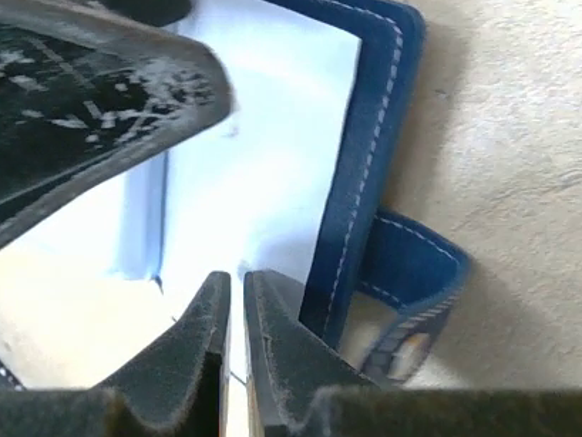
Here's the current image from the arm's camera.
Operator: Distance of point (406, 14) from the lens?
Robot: about 4.6 inches
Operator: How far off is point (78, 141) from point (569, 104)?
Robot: about 3.3 inches
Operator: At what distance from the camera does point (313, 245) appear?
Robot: about 5.7 inches
